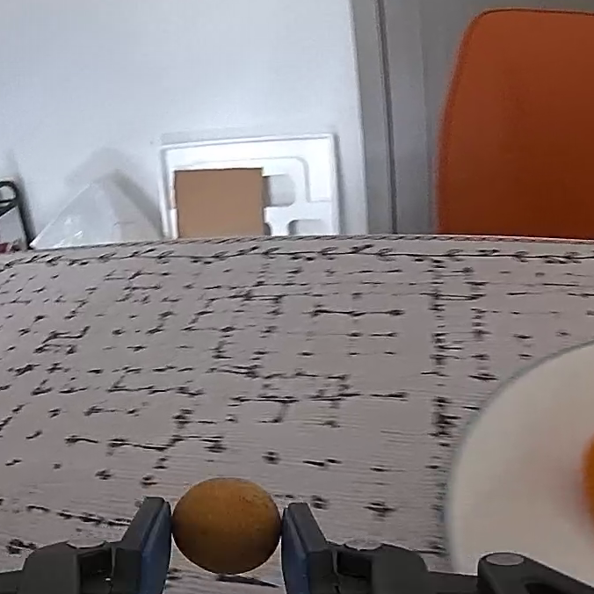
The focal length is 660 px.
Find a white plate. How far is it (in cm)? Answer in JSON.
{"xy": [517, 474], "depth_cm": 19.8}
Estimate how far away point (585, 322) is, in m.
0.308
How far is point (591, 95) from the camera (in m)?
0.575
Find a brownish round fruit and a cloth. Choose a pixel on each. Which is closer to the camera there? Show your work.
Brownish round fruit: pixel (223, 521), depth ≈ 12.2 cm
Cloth: pixel (9, 402), depth ≈ 32.1 cm
Comparison: 12.2 < 32.1
Closer: brownish round fruit
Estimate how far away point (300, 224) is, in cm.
168.8
